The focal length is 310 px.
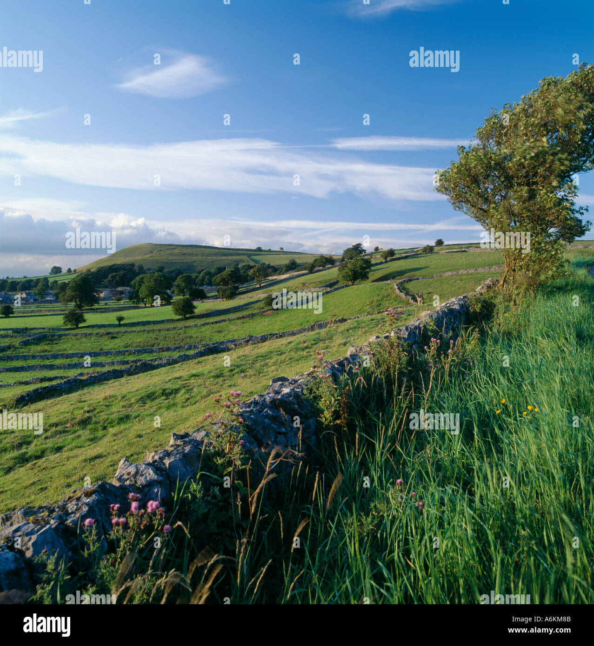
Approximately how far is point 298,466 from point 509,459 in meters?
2.41

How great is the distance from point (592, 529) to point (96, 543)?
3832 millimetres

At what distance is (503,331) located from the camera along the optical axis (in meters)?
9.05

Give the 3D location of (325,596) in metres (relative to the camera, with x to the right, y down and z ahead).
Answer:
(0.22, 2.13, 2.44)

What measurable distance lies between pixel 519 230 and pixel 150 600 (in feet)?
59.8

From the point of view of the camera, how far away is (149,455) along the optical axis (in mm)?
3533

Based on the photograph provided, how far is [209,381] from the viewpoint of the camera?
16.6 meters

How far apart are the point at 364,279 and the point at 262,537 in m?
57.6

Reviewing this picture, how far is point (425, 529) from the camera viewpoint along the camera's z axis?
8.56ft

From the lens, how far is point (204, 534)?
2.94 meters

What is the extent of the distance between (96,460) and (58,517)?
7813 millimetres

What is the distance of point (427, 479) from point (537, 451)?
1.14 metres

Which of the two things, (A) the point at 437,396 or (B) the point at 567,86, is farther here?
(B) the point at 567,86

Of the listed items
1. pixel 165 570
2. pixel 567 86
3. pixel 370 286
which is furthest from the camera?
pixel 370 286

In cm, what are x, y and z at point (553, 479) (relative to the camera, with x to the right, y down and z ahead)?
(239, 146, 294)

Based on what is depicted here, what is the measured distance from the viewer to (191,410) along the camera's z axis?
1208cm

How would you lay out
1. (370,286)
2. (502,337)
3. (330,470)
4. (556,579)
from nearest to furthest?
(556,579), (330,470), (502,337), (370,286)

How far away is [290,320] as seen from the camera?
3806 cm

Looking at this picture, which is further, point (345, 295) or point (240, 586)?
point (345, 295)

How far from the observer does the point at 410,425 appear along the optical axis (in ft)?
15.1

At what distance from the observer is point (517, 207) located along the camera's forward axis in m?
14.4

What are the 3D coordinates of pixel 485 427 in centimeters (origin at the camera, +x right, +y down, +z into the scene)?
(262, 146, 438)

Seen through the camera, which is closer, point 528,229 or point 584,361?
point 584,361
